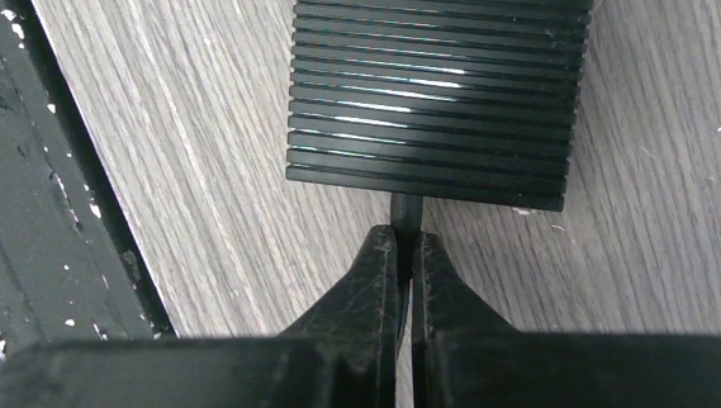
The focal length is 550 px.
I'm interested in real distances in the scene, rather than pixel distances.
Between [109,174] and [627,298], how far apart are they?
157 mm

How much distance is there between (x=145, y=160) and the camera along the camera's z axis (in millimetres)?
170

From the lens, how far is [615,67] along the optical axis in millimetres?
132

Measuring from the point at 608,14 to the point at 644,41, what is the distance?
1.1 centimetres

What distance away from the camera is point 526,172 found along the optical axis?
12.0 centimetres

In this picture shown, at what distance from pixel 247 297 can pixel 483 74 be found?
0.334ft

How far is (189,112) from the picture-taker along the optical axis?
163mm

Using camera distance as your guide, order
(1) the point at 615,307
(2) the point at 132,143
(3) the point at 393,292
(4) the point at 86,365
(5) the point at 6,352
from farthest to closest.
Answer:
(5) the point at 6,352 > (2) the point at 132,143 > (1) the point at 615,307 > (3) the point at 393,292 > (4) the point at 86,365

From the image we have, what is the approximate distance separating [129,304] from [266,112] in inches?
3.13

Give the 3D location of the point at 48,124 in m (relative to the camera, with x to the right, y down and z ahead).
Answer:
(-0.093, -0.024, 0.174)

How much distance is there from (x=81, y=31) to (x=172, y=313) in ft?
0.292

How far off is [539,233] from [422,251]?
0.045 meters

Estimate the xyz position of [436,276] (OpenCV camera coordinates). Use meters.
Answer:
(0.015, 0.014, 0.105)

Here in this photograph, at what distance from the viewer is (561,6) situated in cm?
10.9

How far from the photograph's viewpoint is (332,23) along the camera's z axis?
0.120m

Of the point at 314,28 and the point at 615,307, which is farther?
the point at 615,307

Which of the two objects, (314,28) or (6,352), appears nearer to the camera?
(314,28)

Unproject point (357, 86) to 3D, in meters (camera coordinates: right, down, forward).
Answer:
(0.000, -0.026, 0.122)

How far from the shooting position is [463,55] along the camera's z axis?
0.381 feet

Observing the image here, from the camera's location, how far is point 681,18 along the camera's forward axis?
0.126 metres

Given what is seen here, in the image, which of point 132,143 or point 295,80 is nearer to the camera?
point 295,80

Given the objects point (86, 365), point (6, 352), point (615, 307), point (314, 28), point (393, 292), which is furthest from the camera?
point (6, 352)

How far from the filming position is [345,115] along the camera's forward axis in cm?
12.4
